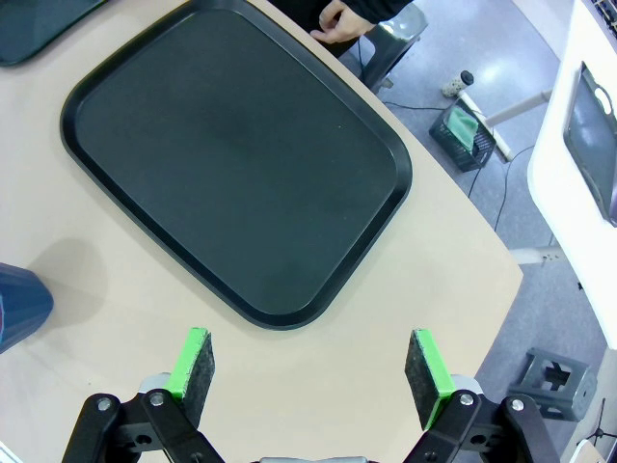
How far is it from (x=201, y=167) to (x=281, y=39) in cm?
18.5

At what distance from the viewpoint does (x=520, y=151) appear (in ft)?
5.961

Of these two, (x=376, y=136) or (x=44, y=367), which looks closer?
(x=44, y=367)

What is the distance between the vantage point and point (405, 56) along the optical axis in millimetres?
1573

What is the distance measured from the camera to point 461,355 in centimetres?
41.5

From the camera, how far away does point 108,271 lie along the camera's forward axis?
29.0 centimetres

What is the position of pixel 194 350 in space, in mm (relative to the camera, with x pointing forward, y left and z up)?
(116, 41, -40)

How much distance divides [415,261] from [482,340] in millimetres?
165

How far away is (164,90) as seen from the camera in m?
0.319

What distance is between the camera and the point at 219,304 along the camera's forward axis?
1.059 feet

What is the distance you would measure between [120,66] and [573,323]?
2687mm

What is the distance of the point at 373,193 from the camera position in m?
0.386

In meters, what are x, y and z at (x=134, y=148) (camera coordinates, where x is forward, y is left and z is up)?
(0.305, 0.172, 0.089)

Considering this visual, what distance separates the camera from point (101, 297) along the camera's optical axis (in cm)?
28.5

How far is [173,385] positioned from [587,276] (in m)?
0.781

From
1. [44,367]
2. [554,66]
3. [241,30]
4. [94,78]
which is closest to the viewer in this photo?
[44,367]

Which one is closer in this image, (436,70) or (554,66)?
(436,70)

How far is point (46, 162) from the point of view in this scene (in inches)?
10.82

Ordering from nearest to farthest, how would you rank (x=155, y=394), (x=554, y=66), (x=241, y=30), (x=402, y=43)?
(x=155, y=394) → (x=241, y=30) → (x=402, y=43) → (x=554, y=66)

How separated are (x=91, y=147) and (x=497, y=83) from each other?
7.351 feet

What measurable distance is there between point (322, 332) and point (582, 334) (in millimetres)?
2621

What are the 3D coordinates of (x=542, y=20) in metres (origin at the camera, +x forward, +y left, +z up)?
(2.214, -2.130, 1.998)
